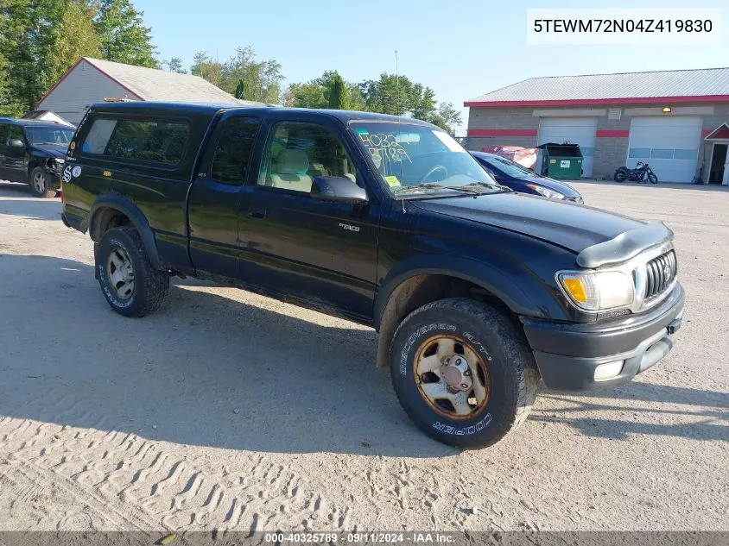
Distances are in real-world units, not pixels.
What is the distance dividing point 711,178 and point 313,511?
3702cm

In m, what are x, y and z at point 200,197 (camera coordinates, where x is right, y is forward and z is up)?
(-1.36, 4.89, 0.63)

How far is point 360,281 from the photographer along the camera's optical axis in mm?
3971

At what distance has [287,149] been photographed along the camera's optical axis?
4.50m

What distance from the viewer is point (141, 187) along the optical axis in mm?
5373

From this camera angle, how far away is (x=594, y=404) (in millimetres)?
4216

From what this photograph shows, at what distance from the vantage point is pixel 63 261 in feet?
26.3

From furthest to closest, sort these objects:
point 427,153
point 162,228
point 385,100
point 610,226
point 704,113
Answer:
point 385,100
point 704,113
point 162,228
point 427,153
point 610,226

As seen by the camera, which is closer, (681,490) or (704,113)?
(681,490)

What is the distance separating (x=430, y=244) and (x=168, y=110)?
311cm

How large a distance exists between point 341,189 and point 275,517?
1957 mm

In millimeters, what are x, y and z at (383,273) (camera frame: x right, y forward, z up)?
(120, 3822, 0)

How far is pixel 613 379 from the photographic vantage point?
3.22m

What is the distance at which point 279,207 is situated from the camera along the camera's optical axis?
4.36m

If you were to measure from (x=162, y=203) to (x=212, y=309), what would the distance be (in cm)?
140

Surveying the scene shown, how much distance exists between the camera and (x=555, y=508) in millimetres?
3009

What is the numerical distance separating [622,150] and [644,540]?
36.5m

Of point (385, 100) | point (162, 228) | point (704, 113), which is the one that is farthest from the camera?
point (385, 100)

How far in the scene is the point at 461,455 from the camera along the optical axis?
3.50 meters

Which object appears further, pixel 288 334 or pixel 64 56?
pixel 64 56

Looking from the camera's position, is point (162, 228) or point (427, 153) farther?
point (162, 228)

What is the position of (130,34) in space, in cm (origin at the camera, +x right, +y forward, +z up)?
(-2063, 5198, 2106)

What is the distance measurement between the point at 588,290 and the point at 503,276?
17.5 inches
